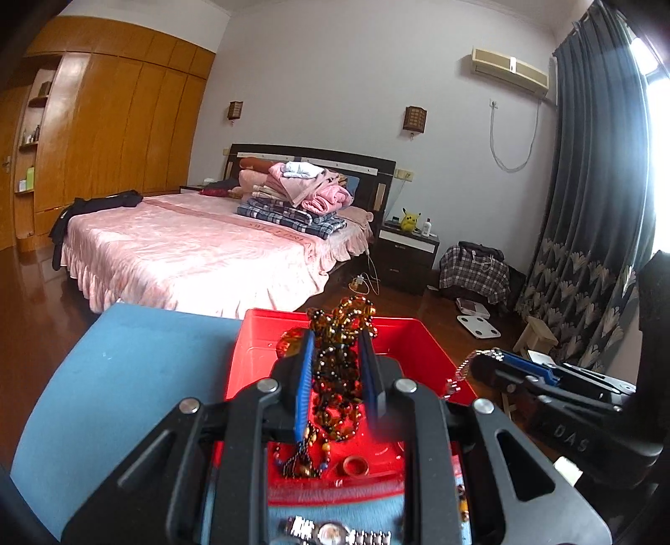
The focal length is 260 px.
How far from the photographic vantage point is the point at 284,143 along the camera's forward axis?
2.461 m

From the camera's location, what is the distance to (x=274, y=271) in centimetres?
92.5

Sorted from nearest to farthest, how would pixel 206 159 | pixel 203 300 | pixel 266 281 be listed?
pixel 203 300, pixel 266 281, pixel 206 159

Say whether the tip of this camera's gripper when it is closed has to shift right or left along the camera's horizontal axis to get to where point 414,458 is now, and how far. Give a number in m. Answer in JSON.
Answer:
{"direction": "right", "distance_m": 0.019}

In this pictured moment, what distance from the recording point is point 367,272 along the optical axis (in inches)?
81.29

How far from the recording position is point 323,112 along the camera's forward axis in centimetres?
223.3

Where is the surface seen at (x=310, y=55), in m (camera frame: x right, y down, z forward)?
(-0.288, -2.423, 2.064)

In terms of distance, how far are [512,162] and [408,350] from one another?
7.677 ft

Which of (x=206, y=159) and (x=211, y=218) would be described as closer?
(x=211, y=218)

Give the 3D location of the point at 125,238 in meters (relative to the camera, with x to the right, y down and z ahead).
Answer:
(-0.786, -0.138, 0.713)

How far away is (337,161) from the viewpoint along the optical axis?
229.8cm

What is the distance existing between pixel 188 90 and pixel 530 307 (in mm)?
4513

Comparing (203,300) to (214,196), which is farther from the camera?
(214,196)

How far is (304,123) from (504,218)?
216.8 cm

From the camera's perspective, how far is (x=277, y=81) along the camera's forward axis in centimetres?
227.2

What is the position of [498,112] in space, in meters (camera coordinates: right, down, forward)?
(1.485, -1.499, 1.664)

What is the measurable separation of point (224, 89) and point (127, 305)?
11.438ft

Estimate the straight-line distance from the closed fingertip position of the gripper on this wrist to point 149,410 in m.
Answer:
0.234

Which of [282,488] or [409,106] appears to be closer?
[282,488]

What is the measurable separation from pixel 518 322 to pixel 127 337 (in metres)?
2.371

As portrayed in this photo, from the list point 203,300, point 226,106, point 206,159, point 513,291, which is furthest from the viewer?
point 206,159

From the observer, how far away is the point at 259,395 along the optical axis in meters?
0.071

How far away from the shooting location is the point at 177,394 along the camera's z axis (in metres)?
0.226

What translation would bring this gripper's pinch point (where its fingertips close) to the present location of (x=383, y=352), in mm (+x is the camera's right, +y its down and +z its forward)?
(72, 82, 245)

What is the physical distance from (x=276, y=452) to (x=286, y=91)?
3.066 metres

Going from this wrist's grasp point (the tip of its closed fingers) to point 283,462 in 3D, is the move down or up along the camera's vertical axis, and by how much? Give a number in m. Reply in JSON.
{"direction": "down", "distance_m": 0.136}

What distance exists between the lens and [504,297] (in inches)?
72.81
